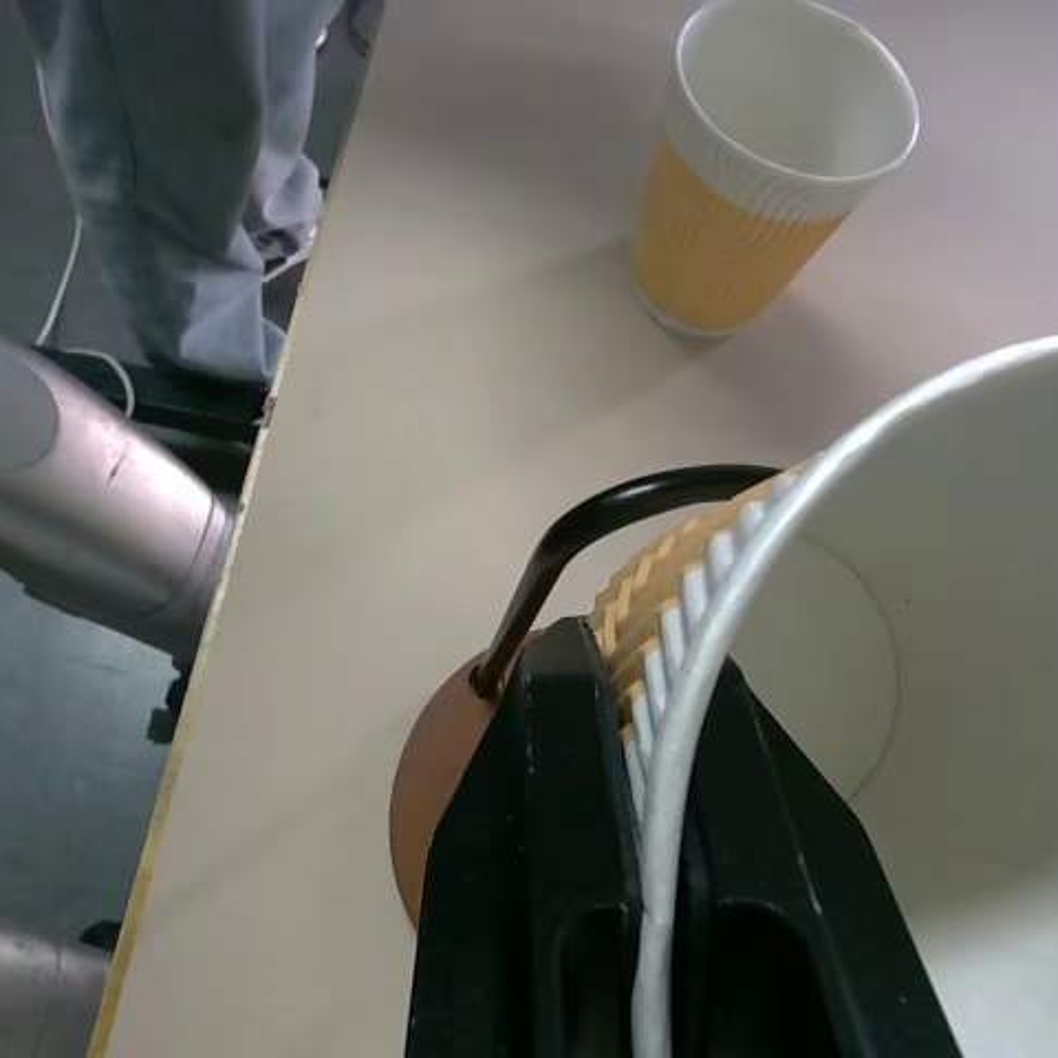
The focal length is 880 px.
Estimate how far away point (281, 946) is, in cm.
21.5
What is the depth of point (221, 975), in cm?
21.0
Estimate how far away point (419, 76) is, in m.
0.337
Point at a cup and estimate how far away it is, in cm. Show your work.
Location: (792, 109)
Edges: (656, 148), (863, 193)
Span in the image = √((863 − 656)² + (193 − 148)²) = 212 px
Physical span ≈ 6.2 cm
Depth = focal length × physical span ÷ span in the image = 880 × 6.2 ÷ 212 = 25.7 cm
